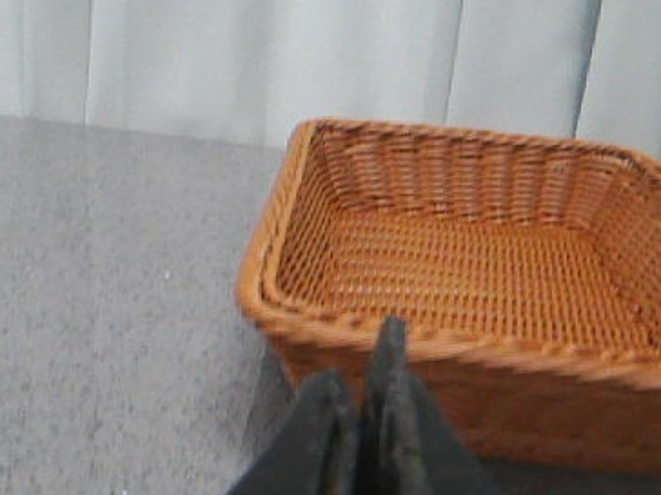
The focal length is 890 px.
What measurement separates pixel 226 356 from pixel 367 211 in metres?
0.21

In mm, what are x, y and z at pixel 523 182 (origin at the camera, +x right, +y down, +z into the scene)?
(134, -45, 609)

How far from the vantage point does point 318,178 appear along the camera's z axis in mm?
570

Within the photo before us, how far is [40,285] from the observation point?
473mm

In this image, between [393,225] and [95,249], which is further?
[393,225]

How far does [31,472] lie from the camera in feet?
1.07

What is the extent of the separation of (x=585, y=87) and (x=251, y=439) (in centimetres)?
51.5

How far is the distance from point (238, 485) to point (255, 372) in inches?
12.78

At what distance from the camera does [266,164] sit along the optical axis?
2.423ft

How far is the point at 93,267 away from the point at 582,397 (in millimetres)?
293

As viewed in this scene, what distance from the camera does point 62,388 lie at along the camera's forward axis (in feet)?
1.25

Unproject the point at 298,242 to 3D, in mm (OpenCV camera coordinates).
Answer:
(-16, -3, 443)

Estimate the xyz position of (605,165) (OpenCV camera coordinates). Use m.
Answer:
(0.188, -0.056, 0.600)

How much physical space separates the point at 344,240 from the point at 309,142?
0.07 metres

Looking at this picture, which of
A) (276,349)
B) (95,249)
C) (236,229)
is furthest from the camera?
(236,229)

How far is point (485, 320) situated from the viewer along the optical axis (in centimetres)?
45.3

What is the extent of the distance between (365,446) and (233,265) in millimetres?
422

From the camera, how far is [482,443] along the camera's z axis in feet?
1.13

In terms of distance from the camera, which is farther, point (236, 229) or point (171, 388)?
point (236, 229)

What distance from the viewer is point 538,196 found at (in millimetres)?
610

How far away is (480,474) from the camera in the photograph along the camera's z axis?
8.7cm

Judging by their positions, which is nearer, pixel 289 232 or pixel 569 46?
pixel 289 232

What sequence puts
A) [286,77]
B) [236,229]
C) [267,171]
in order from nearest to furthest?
[236,229]
[267,171]
[286,77]
